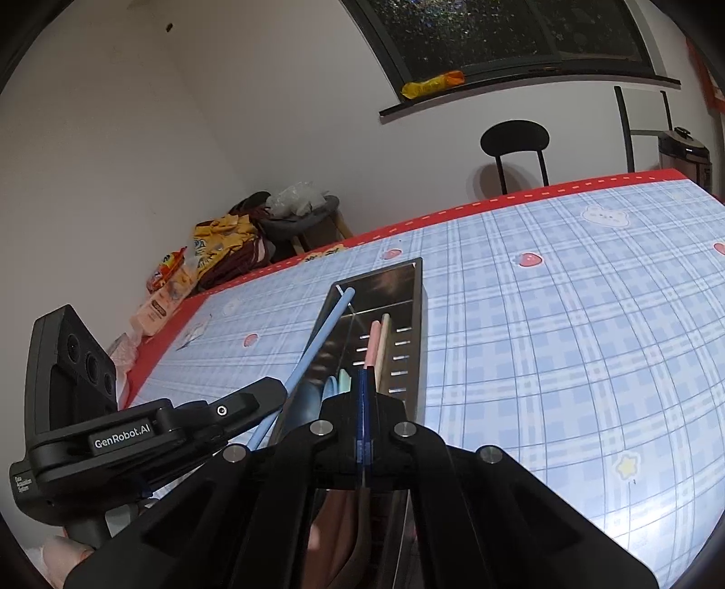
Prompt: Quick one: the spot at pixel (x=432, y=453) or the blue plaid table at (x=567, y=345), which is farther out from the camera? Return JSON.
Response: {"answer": "blue plaid table at (x=567, y=345)"}

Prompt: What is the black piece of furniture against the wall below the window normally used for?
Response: It is a chair, normally used for sitting on.

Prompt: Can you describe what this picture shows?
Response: Black grippers reach toward a metal tray of colorful utensils on a table with a blue plaid cover, with a window and some furniture in the background.

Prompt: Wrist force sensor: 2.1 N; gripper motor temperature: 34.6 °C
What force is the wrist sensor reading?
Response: 2.1 N

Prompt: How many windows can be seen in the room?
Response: There is one window in view.

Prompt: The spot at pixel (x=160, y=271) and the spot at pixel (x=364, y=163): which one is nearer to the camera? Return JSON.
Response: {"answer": "spot at pixel (x=160, y=271)"}

